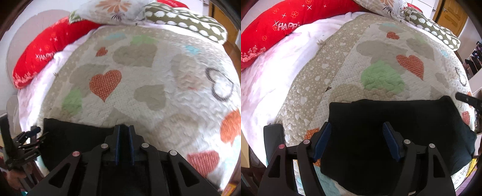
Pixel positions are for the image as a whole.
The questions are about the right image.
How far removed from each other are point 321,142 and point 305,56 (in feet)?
0.816

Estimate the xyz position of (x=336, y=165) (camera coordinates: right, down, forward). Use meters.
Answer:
(-0.033, 0.109, 0.121)

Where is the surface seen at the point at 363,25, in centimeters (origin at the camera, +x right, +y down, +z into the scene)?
(2.7, -28.0, 27.2)

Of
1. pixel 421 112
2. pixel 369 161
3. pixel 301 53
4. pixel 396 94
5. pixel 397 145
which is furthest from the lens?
pixel 301 53

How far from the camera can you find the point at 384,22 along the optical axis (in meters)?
0.305

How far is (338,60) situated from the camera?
0.698 ft

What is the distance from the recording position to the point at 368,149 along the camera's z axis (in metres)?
0.129

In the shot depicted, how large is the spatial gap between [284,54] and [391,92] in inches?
15.28

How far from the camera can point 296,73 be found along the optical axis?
200 mm

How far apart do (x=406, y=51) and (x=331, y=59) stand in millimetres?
222

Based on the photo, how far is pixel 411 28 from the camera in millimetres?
311

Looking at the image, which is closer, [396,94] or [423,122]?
[423,122]

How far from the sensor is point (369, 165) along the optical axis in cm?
11.9

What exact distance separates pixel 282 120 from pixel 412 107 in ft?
0.909

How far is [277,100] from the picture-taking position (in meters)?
0.175

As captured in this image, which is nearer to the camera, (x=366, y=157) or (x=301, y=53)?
(x=366, y=157)

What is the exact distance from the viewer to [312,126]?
15.6cm

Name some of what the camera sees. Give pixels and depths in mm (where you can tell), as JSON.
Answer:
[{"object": "black pants", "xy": [399, 128], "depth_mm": 139}, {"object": "heart-patterned quilt", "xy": [384, 63], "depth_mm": 209}, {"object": "white blanket", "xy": [271, 78]}, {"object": "wooden door", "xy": [451, 15]}, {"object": "red pillow", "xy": [271, 28]}]
